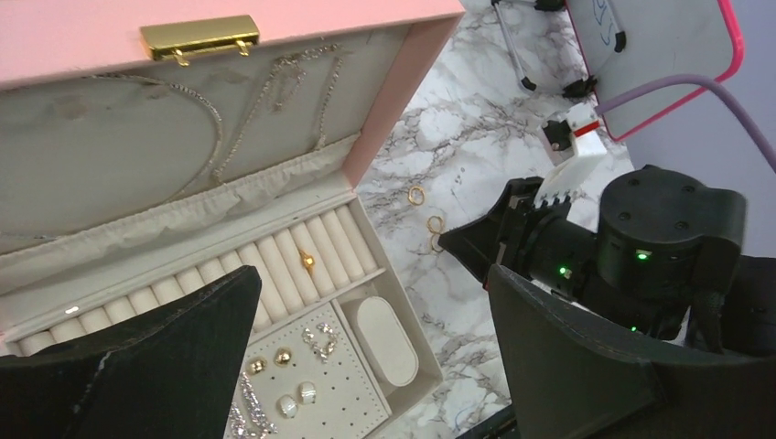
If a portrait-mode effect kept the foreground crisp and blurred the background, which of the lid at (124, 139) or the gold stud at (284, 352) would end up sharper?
the lid
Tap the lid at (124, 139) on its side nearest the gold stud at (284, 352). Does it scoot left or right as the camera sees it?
left
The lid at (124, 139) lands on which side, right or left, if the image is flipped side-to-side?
right
